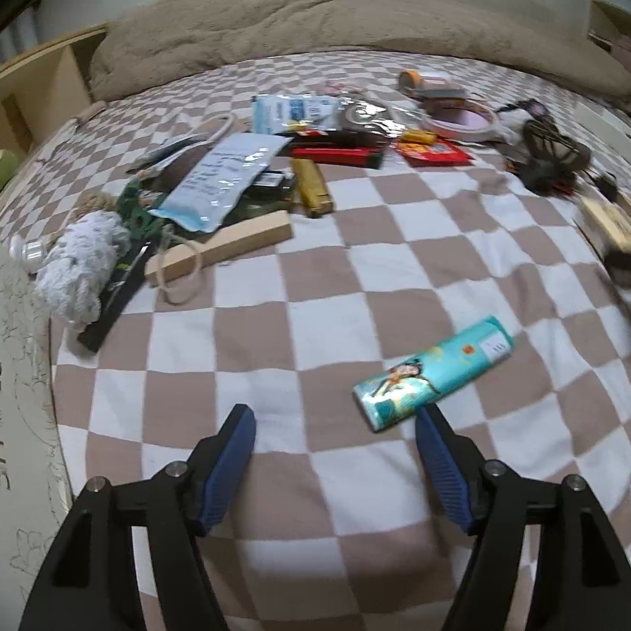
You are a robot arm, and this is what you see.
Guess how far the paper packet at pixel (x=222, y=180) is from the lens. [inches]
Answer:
~6.9 inches
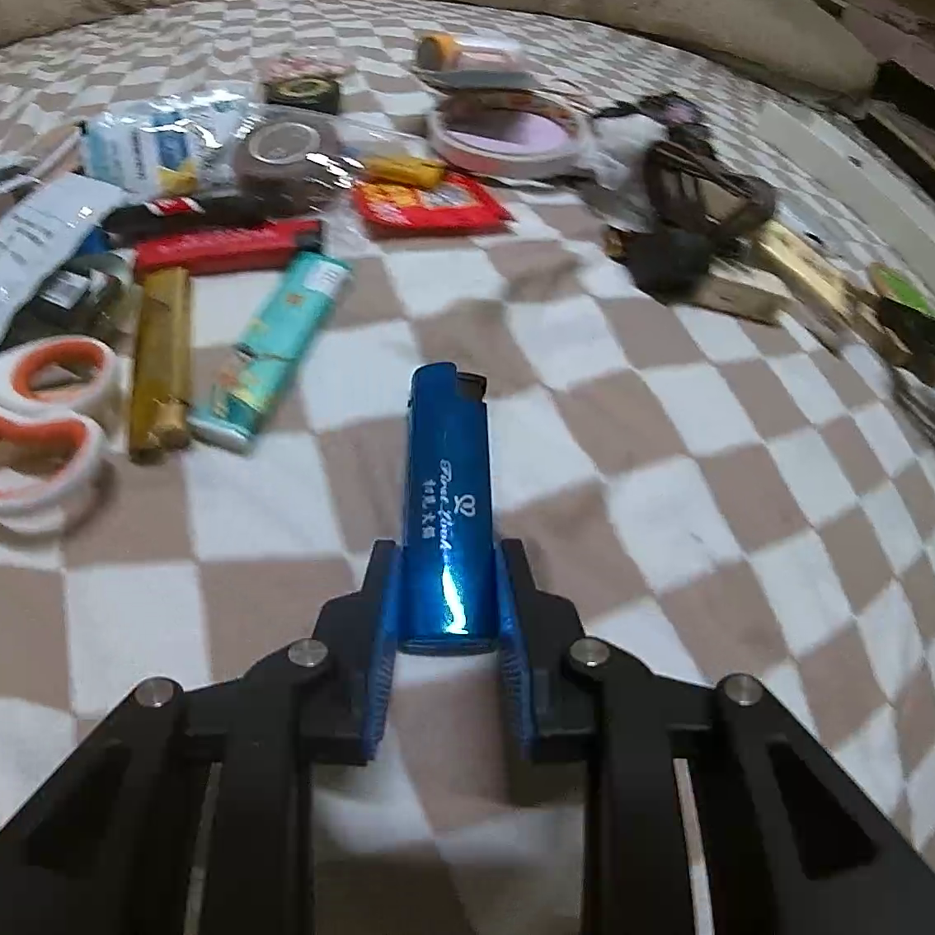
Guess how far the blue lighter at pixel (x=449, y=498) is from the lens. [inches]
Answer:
~4.8 inches
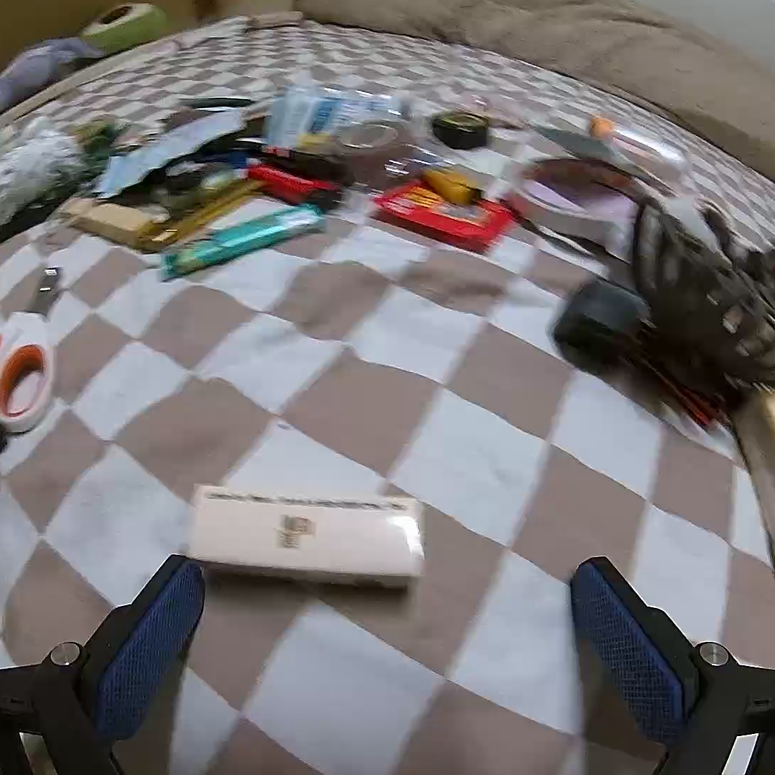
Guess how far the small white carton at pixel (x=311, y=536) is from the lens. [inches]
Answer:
~3.8 inches
